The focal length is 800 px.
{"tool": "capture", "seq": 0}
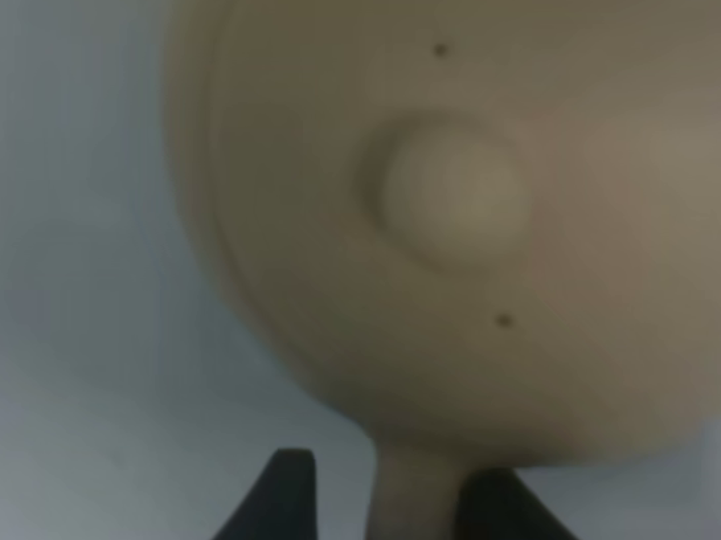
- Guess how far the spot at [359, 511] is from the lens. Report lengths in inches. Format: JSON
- {"answer_in": 6.5}
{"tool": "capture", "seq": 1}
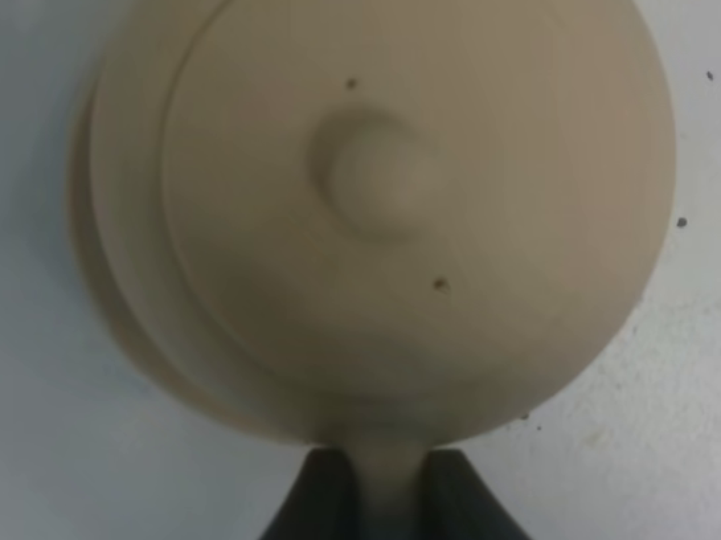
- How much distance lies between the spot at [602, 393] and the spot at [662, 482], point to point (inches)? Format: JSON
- {"answer_in": 1.1}
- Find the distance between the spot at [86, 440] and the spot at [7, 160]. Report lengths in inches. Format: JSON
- {"answer_in": 2.7}
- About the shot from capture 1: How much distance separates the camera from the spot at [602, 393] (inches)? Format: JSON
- {"answer_in": 7.6}
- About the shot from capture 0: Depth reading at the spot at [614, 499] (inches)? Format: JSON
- {"answer_in": 6.1}
